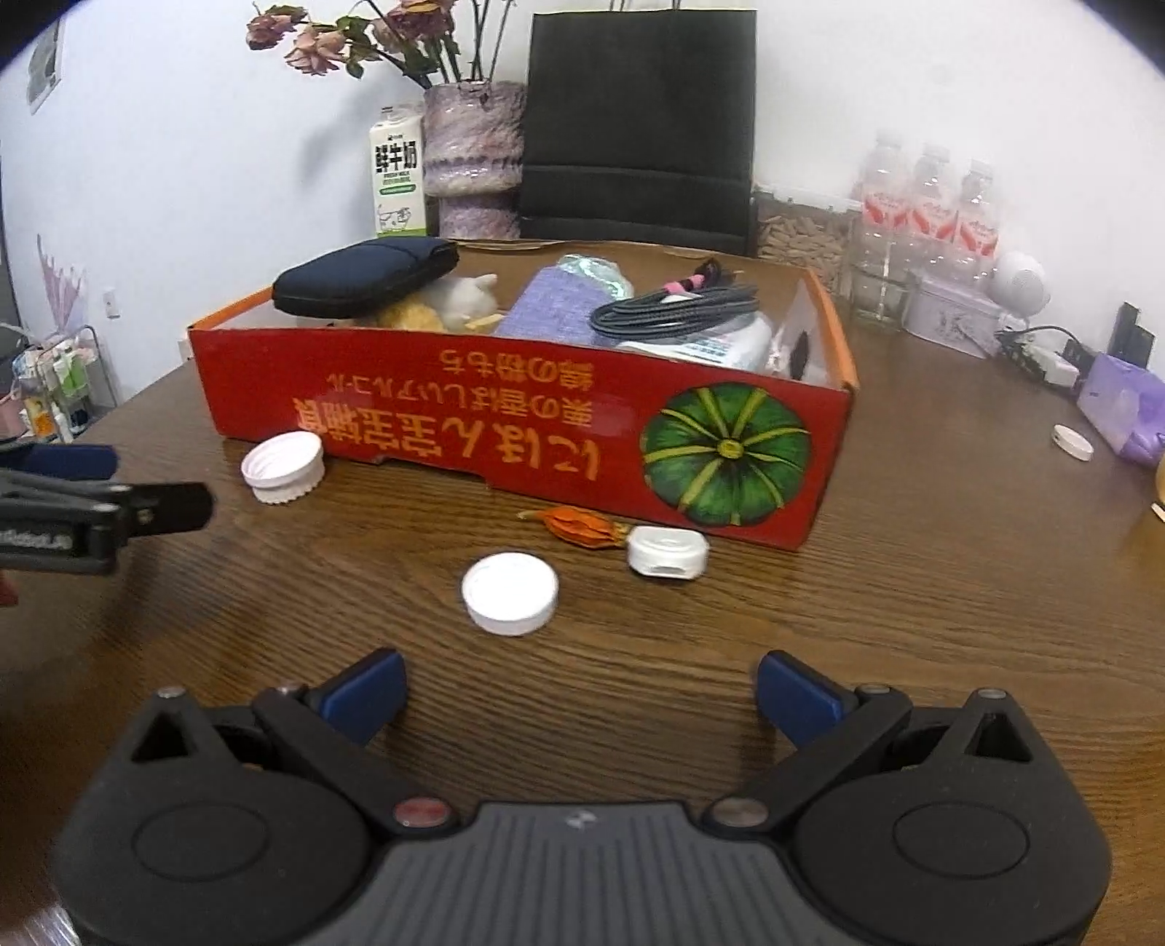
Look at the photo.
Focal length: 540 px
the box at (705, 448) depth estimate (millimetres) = 189
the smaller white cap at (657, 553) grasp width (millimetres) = 28
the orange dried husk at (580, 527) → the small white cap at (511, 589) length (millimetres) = 41
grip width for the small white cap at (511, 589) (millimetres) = 31
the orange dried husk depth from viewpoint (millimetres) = 204
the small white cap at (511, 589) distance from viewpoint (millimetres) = 176
